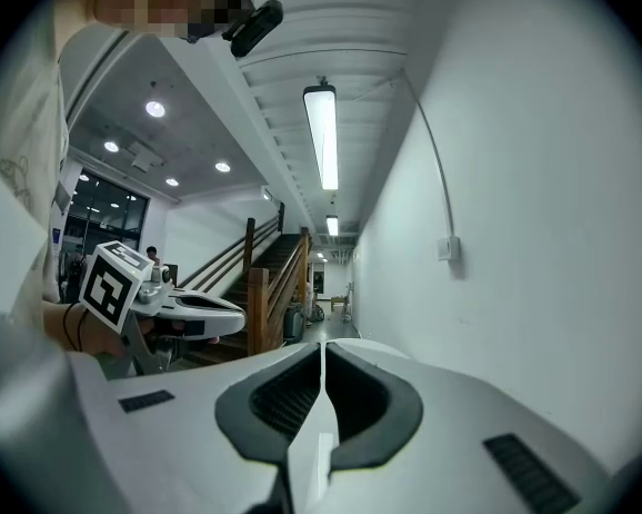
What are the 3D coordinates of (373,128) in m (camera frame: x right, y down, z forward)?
(0.492, -1.214, 1.344)

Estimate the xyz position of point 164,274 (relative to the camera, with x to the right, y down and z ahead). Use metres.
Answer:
(-0.203, 0.021, 0.173)

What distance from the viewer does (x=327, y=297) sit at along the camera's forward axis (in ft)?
14.871

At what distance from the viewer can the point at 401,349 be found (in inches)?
39.38

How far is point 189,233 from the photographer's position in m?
2.282

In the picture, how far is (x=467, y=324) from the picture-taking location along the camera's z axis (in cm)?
44.0

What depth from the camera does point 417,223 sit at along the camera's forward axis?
90.3 centimetres

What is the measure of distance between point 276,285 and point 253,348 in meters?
0.802

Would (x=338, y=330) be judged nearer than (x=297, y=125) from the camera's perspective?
No

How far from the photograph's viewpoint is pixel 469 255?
0.467 m

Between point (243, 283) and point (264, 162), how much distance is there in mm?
2450

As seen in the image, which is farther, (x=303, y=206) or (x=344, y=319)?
(x=344, y=319)

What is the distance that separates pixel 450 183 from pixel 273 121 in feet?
5.099

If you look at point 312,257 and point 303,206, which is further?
point 312,257

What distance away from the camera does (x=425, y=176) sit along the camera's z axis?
0.760 m

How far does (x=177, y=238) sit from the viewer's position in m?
2.051

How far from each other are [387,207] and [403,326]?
3.609 ft

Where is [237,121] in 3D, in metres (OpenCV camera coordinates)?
(-0.661, -1.073, 1.060)

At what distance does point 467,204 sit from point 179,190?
418.0 cm

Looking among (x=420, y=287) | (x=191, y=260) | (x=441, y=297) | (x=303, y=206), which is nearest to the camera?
(x=441, y=297)

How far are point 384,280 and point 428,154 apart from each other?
117.6 cm

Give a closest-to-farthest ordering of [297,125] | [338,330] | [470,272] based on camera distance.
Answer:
[470,272]
[297,125]
[338,330]

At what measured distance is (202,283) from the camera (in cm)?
249.3
